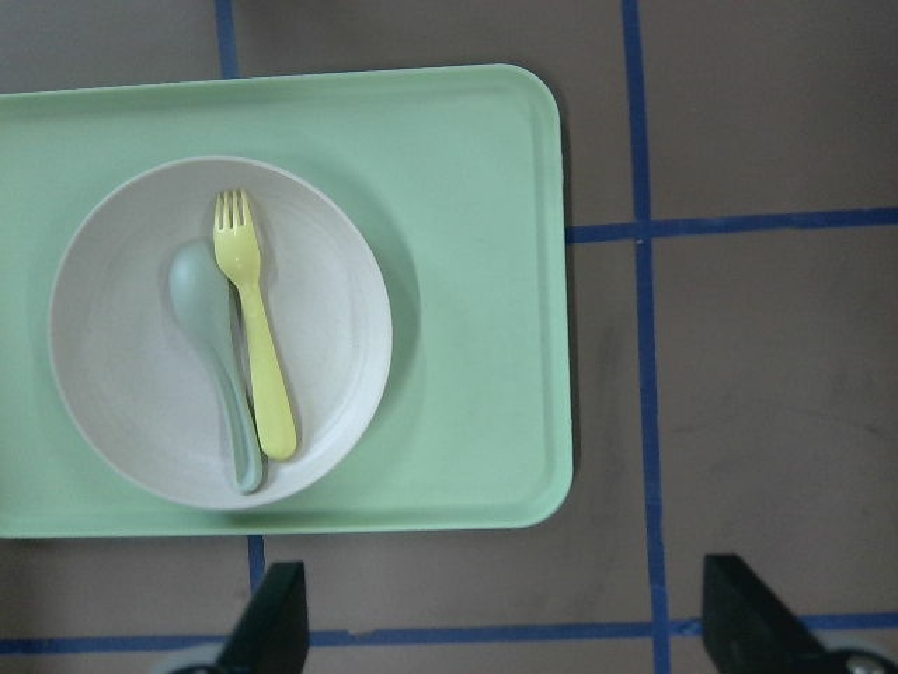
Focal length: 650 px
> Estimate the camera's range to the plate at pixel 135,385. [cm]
~40.3 centimeters
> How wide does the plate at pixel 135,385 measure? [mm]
~200 millimeters
